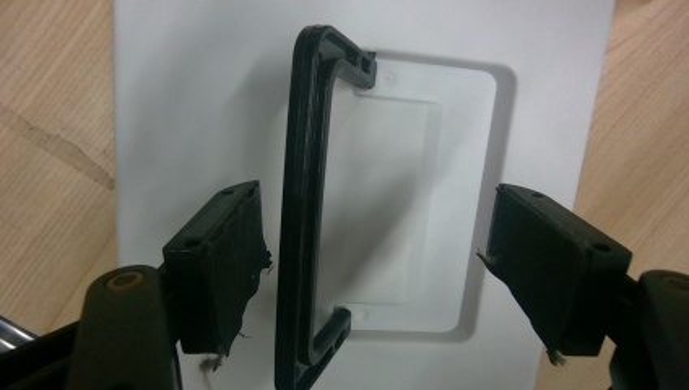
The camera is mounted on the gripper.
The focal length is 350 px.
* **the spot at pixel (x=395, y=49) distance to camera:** 13.1 cm.
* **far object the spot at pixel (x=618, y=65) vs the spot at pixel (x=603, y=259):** The spot at pixel (x=618, y=65).
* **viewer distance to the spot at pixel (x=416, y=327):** 15.1 cm.
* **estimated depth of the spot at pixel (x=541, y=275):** 7.9 cm.
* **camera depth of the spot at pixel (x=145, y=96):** 12.9 cm.
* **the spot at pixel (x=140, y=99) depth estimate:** 12.9 cm.
